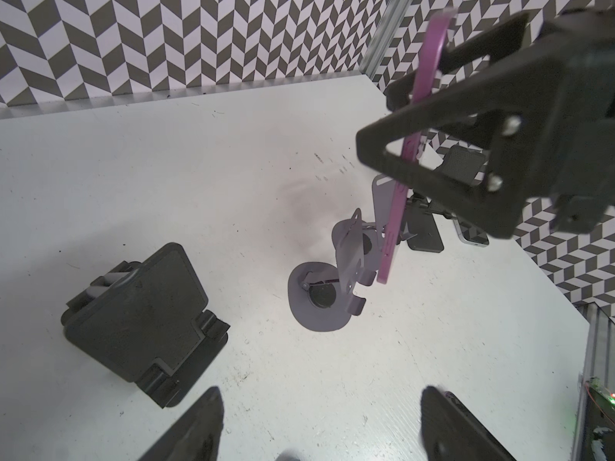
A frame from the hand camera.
Q: distance between the point at (410, 401) and the point at (592, 98), in inches? Spell it out.
twelve inches

Estimate, in the real 3D scene, the distance from the point at (151, 84) to the point at (275, 232). [inches] Spell it out.
eleven inches

camera to the point at (504, 292) distance pls
[inches] Spell it out.
seventeen inches

What's the depth to the point at (592, 98), in inches? Spell it out.
three inches

Which lies at a shorter distance from the camera: the point at (151, 84) or the point at (275, 232)?
the point at (275, 232)

